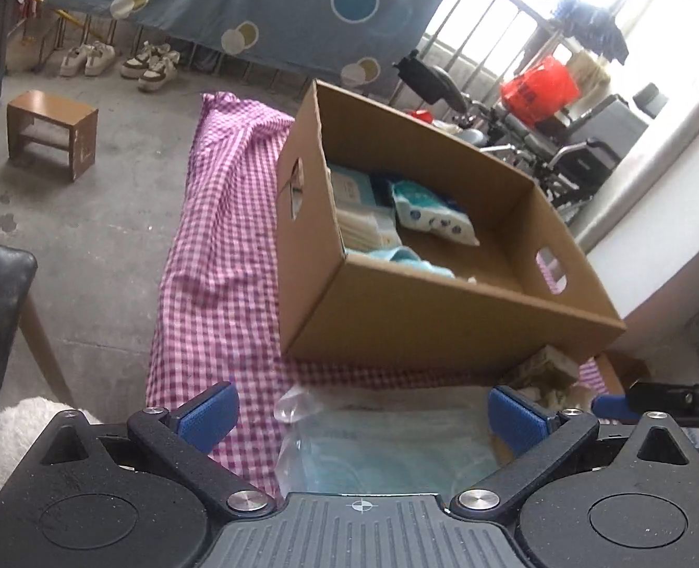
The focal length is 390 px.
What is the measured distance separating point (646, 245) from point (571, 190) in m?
0.416

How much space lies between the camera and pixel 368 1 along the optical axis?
1.369 metres

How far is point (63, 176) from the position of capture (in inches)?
33.64

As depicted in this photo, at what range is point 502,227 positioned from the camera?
58.7 centimetres

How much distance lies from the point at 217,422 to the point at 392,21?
1820 mm

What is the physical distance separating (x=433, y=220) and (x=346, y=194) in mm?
107

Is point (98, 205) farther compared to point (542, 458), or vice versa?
point (98, 205)

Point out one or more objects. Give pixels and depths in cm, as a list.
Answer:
- blue-and-white wipes pack [431,210]: 44.0 cm
- open cardboard box [415,312]: 26.8 cm
- wooden stool [50,130]: 79.0 cm
- pink checked cloth [217,265]: 31.8 cm

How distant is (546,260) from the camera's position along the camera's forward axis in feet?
1.647

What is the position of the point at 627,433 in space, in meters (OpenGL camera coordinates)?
(0.073, -0.039, -0.079)

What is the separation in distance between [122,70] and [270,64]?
2.204 ft

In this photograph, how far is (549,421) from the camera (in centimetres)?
9.4

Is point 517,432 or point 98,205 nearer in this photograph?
point 517,432

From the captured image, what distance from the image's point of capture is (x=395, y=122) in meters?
0.441

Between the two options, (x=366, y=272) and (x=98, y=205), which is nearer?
(x=366, y=272)

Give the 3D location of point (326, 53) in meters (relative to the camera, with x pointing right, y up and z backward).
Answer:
(-0.110, 1.039, -1.548)

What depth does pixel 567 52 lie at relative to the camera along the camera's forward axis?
1620mm

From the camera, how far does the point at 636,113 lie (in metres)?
1.336
